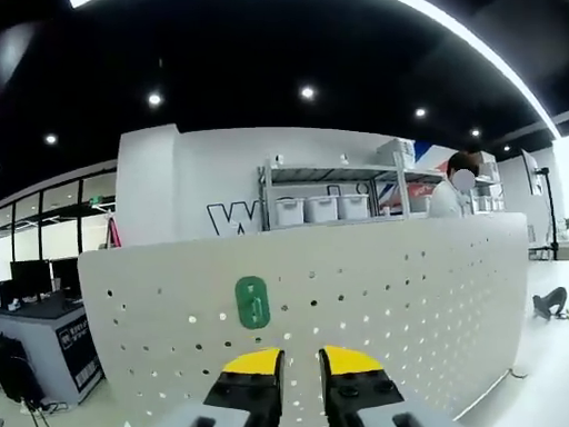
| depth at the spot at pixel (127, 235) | 2.07 metres |
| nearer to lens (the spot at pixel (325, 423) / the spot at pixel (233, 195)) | the spot at pixel (325, 423) |
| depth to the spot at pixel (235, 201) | 2.65 metres |
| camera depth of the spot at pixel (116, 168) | 2.79 metres |
